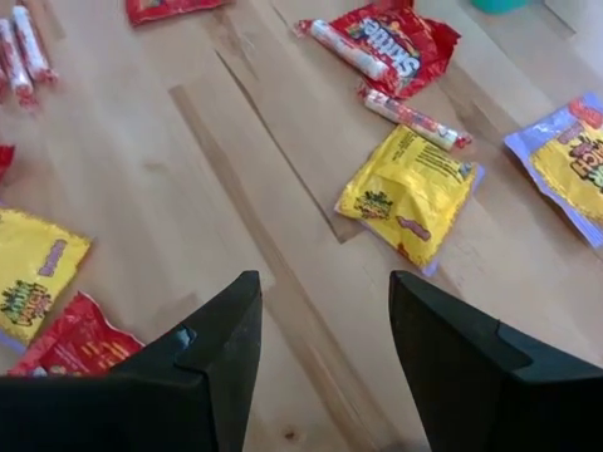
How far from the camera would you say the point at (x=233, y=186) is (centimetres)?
Estimated at 25.7 centimetres.
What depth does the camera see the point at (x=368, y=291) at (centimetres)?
Depth: 23.6 centimetres.
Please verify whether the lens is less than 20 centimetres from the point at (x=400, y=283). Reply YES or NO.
YES
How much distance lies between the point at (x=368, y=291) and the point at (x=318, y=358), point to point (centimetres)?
Just about 4.7 centimetres.
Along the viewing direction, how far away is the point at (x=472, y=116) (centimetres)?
It's 27.2 centimetres away.
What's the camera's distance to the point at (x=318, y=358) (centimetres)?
It's about 22.4 centimetres away.
